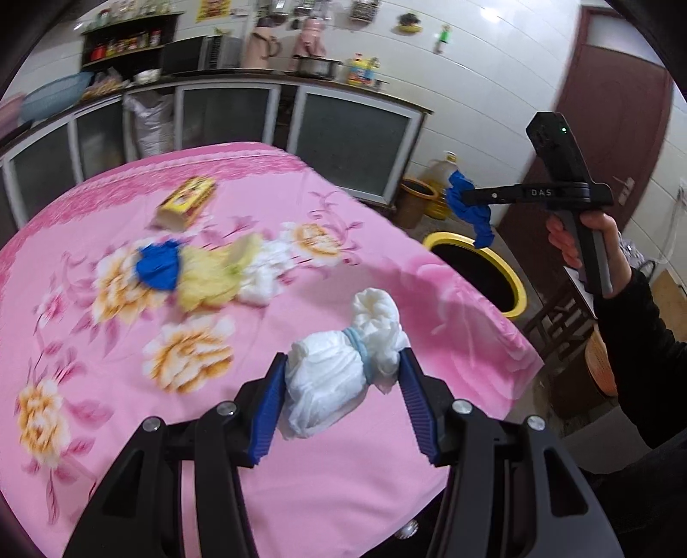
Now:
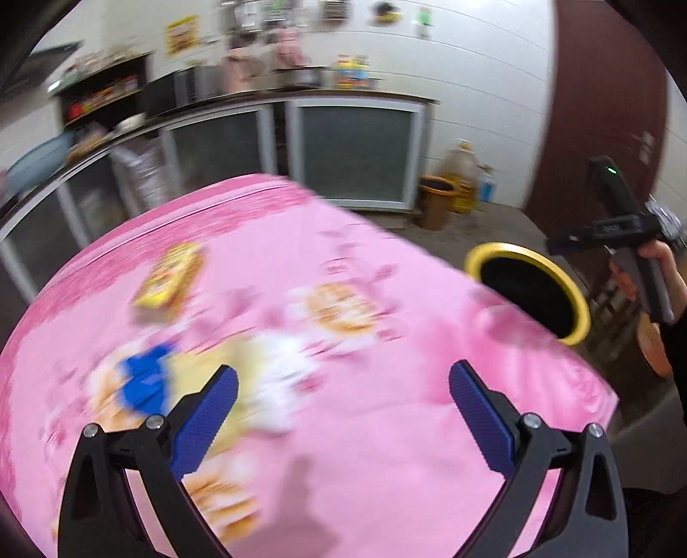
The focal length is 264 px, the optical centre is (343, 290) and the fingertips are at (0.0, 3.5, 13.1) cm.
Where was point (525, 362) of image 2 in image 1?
[454, 303]
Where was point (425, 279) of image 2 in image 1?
[385, 236]
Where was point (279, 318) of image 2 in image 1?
[271, 237]
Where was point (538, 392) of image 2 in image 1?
[462, 324]
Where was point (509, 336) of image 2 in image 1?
[444, 285]
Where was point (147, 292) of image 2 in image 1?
[172, 202]
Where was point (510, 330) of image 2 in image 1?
[447, 282]
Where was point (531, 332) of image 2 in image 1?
[464, 287]
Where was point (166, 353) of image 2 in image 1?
[180, 245]
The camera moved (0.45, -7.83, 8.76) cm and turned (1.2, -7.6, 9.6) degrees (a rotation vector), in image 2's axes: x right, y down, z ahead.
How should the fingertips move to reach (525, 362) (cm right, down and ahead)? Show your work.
Match in image 1: (454, 303)
Lens distortion: too large to triangulate
Estimated depth: about 21.4 cm
Right of the camera: about 18.4 cm
Down from the camera: about 7.3 cm
From the fingertips = (right, down, depth) - fingertips = (18.4, 7.3, 21.4) - (0.0, 3.5, 13.1) = (18.4, 3.8, 8.3) cm
Between the fingers? no
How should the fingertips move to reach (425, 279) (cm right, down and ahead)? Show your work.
Match in image 1: (385, 236)
Lens distortion: small
Corrected for the turn = (385, 236) rotated by (-1.2, 7.6, -9.6) degrees = (412, 231)
Shift in y = 231 - 279 = -48 px
Pixels from centre = 231 - 290 = -59 px
Depth = (focal length * move down - pixels from centre * move ahead) / shift = (264 * (-7.83) - (-59) * 8.76) / (-48) = (-2067.12 - (-516.84)) / (-48) = -1550.28 / (-48) = 32.3 cm
Right of the camera: about 10.4 cm
Down from the camera: about -1.4 cm
From the fingertips = (right, down, depth) - fingertips = (10.4, -1.4, 32.3) - (0.0, 3.5, 13.1) = (10.4, -4.9, 19.2) cm
Between the fingers? no
